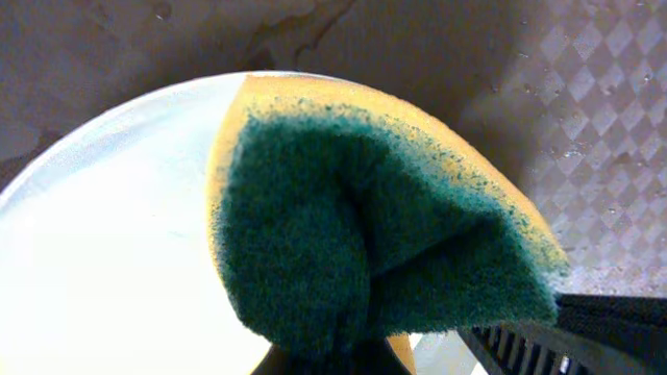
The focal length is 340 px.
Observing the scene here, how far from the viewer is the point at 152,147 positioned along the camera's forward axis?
0.105 meters

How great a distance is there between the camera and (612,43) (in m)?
0.148

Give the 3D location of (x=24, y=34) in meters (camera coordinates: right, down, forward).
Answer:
(-0.085, -0.042, 0.093)

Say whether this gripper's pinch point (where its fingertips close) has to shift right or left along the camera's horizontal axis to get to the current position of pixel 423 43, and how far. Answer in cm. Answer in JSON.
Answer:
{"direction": "right", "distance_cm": 3.4}

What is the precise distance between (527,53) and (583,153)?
61mm

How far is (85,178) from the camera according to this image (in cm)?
10.4

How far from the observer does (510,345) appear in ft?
0.452

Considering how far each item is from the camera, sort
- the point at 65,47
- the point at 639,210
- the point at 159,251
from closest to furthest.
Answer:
1. the point at 65,47
2. the point at 159,251
3. the point at 639,210

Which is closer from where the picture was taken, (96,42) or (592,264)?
(96,42)

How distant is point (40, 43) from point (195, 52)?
0.133 ft

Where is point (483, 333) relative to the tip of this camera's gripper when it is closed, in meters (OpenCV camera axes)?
(0.065, 0.029, 0.050)

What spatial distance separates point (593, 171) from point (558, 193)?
2.3cm

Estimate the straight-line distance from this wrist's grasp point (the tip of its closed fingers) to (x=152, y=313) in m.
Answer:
0.075

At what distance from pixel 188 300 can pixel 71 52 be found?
0.090 meters

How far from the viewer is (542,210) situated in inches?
6.50

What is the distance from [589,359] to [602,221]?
107mm

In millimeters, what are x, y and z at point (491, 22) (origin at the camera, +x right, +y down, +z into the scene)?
(60, -64, 129)

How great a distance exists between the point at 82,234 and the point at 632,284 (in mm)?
280

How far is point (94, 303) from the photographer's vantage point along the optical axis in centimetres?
11.8

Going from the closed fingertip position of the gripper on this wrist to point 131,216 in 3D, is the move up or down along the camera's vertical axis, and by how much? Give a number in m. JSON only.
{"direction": "up", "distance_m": 0.024}

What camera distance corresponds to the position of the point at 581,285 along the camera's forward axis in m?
0.189

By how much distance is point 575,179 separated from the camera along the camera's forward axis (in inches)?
6.50

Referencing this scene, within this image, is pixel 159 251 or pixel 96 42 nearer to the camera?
pixel 96 42

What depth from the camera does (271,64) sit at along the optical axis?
4.40 inches

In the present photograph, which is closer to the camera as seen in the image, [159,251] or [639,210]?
[159,251]

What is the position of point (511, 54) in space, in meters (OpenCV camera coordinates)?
(0.071, -0.054, 0.136)

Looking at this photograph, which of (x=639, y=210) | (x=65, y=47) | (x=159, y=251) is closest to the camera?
(x=65, y=47)
